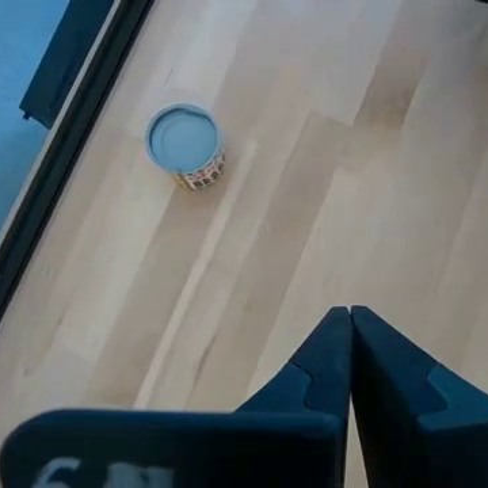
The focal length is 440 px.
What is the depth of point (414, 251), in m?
0.45
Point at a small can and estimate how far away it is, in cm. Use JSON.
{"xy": [182, 140], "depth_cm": 39.0}
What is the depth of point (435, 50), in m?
0.47
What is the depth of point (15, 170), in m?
1.25
